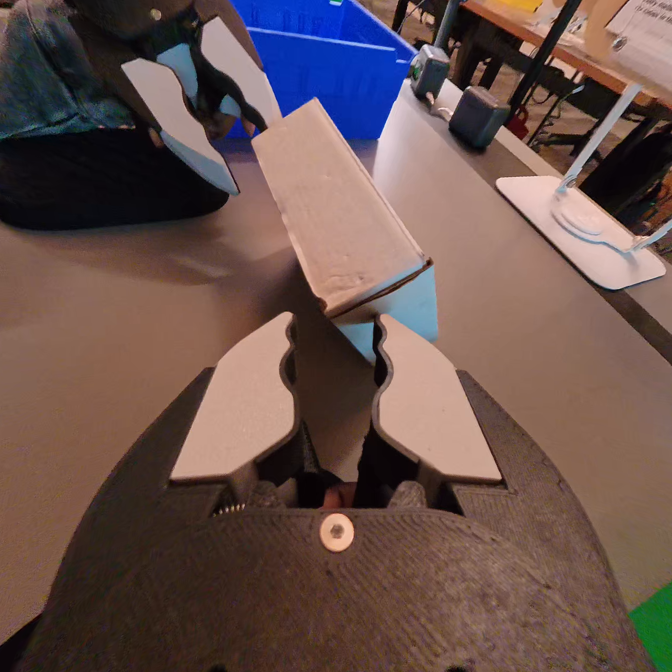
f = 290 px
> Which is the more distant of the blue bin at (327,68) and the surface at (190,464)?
the blue bin at (327,68)
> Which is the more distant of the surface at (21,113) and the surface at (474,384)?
the surface at (21,113)
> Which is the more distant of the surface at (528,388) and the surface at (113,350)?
the surface at (528,388)
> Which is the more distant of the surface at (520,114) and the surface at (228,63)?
the surface at (520,114)
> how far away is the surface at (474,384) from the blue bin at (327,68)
397 mm
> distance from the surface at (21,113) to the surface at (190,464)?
355 mm
